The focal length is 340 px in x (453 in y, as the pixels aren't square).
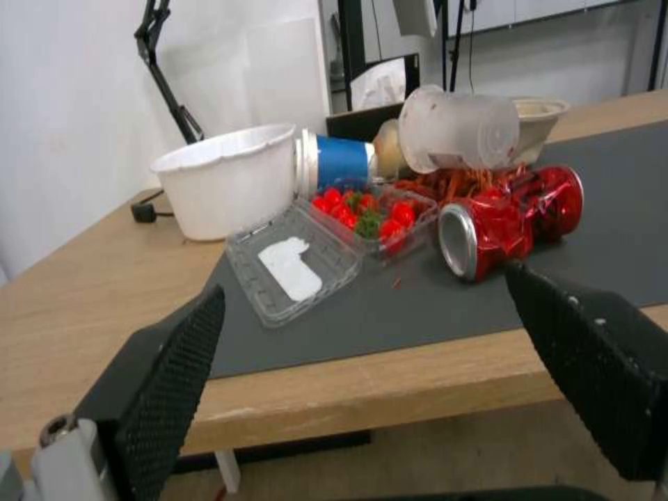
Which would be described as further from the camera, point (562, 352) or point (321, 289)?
point (321, 289)

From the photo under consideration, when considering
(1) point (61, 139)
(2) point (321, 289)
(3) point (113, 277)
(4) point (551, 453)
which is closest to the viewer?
(2) point (321, 289)

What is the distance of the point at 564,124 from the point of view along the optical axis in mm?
701

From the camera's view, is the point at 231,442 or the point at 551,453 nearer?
the point at 231,442

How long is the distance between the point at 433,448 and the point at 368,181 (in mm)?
837

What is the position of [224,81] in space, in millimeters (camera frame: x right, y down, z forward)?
(-260, -309, 784)

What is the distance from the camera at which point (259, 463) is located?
3.784 feet

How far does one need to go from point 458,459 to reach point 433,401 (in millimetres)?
972

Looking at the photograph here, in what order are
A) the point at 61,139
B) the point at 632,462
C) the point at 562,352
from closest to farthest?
the point at 632,462 < the point at 562,352 < the point at 61,139

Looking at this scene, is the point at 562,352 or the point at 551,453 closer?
the point at 562,352

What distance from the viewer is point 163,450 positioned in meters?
0.08

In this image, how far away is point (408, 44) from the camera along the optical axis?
2.65 metres

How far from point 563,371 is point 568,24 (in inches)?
137.64

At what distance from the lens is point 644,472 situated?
0.07 meters

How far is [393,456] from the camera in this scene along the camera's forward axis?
109.6 centimetres

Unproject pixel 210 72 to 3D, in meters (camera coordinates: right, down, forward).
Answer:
(-0.290, -0.323, 0.777)

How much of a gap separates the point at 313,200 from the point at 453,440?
911 millimetres

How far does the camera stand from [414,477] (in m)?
1.03

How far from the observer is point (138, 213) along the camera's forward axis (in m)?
0.62

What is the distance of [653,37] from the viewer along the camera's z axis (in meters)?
2.60

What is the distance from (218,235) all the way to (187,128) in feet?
0.94

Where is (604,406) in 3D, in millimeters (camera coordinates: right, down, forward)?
(62, 26, 78)

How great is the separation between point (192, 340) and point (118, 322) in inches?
13.57
